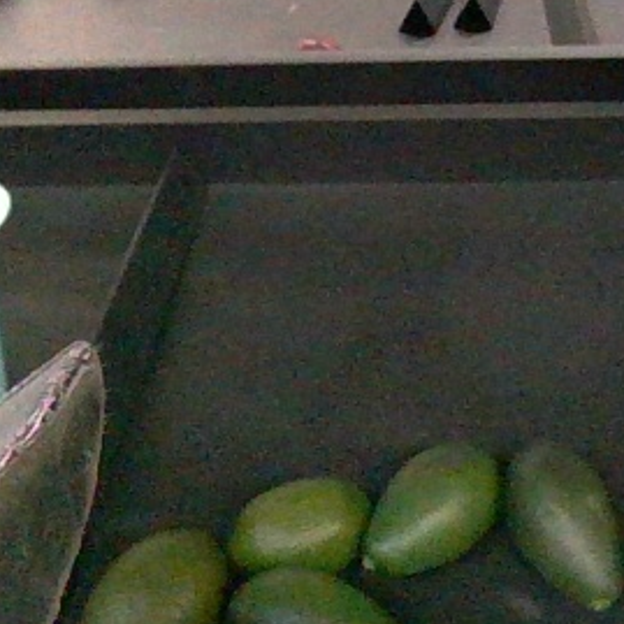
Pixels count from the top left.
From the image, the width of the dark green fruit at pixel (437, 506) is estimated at 6.0 cm.
